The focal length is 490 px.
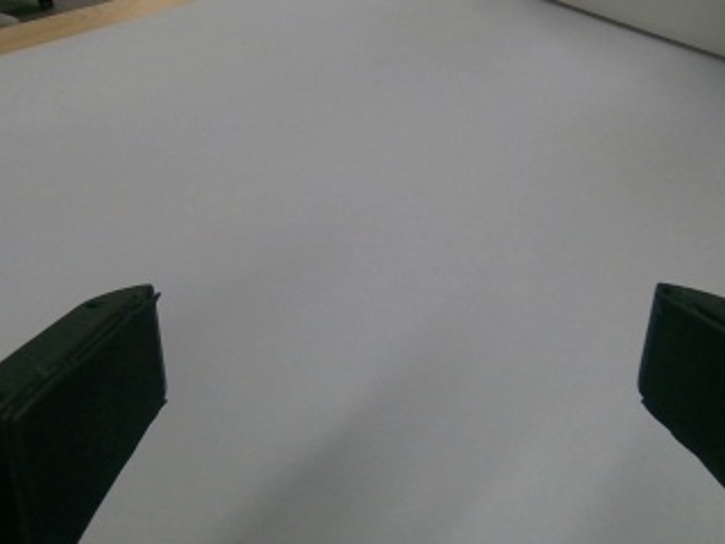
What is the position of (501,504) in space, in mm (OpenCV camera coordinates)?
(41, 69, 146)

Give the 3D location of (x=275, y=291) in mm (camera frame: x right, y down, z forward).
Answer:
(-35, 8, 196)

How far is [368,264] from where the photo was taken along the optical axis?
0.21m

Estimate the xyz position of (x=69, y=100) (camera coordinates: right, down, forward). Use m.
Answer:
(-0.170, -0.099, 0.279)

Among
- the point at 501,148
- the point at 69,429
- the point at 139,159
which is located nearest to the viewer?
the point at 69,429

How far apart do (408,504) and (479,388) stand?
4.7 centimetres

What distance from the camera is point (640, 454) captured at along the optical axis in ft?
0.52

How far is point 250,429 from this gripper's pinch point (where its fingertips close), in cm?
7.5

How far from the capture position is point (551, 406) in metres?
0.17

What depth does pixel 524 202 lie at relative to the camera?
0.24 meters

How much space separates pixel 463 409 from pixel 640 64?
0.985 feet

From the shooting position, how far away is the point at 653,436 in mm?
163

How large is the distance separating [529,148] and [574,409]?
0.15 m

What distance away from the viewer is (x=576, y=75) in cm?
32.5

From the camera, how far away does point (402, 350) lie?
0.591 ft

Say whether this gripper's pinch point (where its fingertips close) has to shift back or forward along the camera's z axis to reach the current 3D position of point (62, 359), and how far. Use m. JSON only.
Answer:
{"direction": "back", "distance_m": 0.049}

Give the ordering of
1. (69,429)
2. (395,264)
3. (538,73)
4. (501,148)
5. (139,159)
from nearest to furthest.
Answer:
(69,429) → (395,264) → (139,159) → (501,148) → (538,73)

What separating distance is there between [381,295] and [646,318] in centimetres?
10.5

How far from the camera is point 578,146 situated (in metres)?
0.27

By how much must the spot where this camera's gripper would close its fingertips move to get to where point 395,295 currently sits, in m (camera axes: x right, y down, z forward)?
(0.006, 0.002, 0.083)

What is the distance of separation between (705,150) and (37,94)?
0.38 metres

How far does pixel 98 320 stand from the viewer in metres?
0.07

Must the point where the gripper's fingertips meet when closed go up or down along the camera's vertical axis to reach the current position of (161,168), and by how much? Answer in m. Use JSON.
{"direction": "up", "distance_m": 0.059}

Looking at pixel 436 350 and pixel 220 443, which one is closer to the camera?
pixel 220 443

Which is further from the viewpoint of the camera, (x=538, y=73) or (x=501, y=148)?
(x=538, y=73)

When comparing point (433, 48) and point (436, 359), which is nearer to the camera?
point (436, 359)

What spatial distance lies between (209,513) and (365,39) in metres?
0.32
